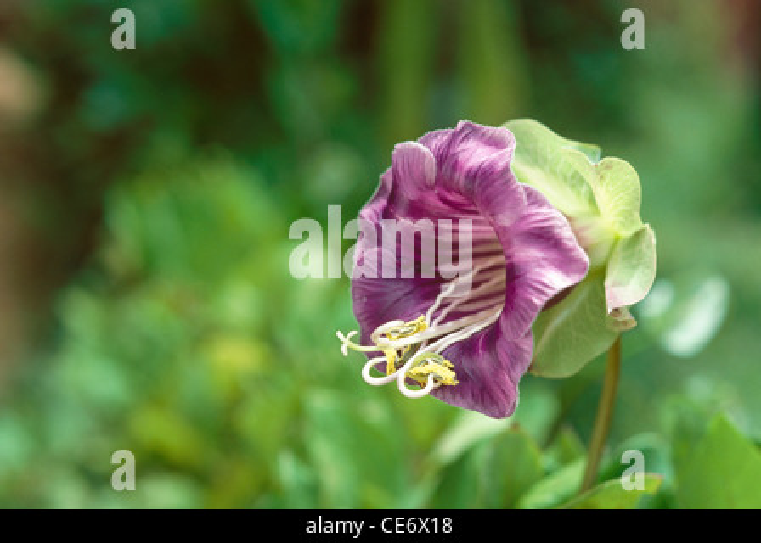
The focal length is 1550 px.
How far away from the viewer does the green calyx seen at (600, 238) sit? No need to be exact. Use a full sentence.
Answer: From the lens, the green calyx seen at (600, 238) is about 29 centimeters away.
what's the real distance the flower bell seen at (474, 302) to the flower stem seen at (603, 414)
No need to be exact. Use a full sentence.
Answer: The estimated distance from the flower stem seen at (603, 414) to the flower bell seen at (474, 302) is 4 centimeters.
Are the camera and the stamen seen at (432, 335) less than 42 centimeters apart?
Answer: Yes
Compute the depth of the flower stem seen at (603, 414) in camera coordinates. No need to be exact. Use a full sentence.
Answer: The range from the camera to the flower stem seen at (603, 414) is 30 centimeters.
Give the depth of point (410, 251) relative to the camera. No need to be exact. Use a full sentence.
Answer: Measured from the camera, point (410, 251) is 29 centimeters away.
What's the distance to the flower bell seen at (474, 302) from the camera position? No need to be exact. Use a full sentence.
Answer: Relative to the camera, the flower bell seen at (474, 302) sits at a depth of 29 centimeters.
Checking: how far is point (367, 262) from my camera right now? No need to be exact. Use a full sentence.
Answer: The camera's distance to point (367, 262) comes out to 29 centimeters.
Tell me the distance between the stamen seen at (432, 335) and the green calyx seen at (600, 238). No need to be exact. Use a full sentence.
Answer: The 3D distance between the stamen seen at (432, 335) and the green calyx seen at (600, 238) comes to 4 centimeters.
